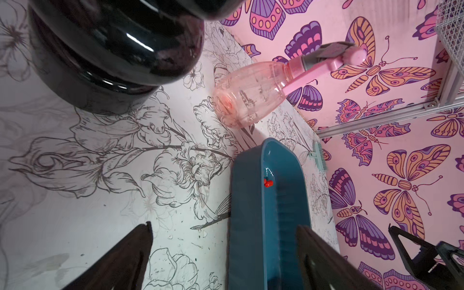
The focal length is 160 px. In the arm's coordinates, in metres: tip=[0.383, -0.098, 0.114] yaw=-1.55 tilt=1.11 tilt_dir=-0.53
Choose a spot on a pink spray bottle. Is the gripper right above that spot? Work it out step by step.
Pink spray bottle: pixel (250, 93)
Going straight down, the gripper lands at: (149, 227)
Offset right in the picture ≈ 0.080 m
Offset up in the picture ≈ 0.157 m
Picture right, in the arm's axes = (cos(yaw), sin(yaw)) = (cos(-1.55), sin(-1.55)) = (0.021, -1.000)
Picture up, in the arm's axes = (-sin(yaw), cos(yaw)) = (1.000, 0.021)
Move = offset right × picture right + offset up × picture up = 0.080 × (0.021, -1.000) + 0.157 × (1.000, 0.021) = (0.159, -0.077) m
Target = tip + move = (0.383, -0.098) + (0.159, -0.077) = (0.542, -0.175) m
Distance to move = √(0.159² + (-0.077)²) = 0.177 m
Lined up (within 0.02 m)? 0.177 ≥ 0.02, so no
